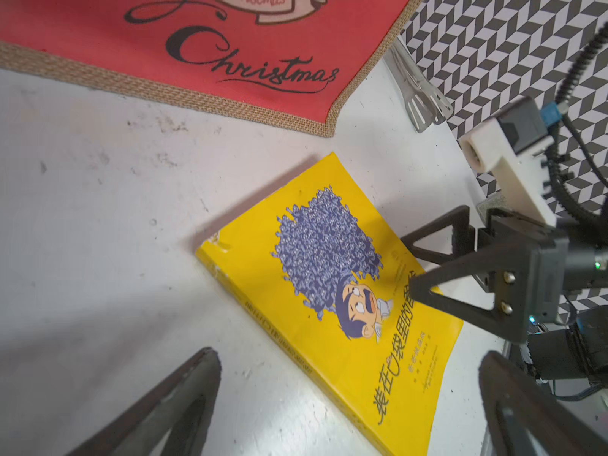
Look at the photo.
Query: Quick one: point column 59, row 428 nearer the lens than point column 463, row 349? (yes/no)
Result: Yes.
Query: Find the distance between point column 463, row 349 and point column 429, row 298. I need it in cm. Digits only.
Result: 17.5
Query: Estimate the distance between the camera and point column 432, row 342. I need it in cm. Digits only.
Result: 22.5
Query: Calculate the distance from point column 432, row 342 to point column 386, row 101. I need it in cm. Digits only.
Result: 35.3
Query: Point column 59, row 428 to point column 108, row 82, how far, in cm? Digits only.
Result: 16.6
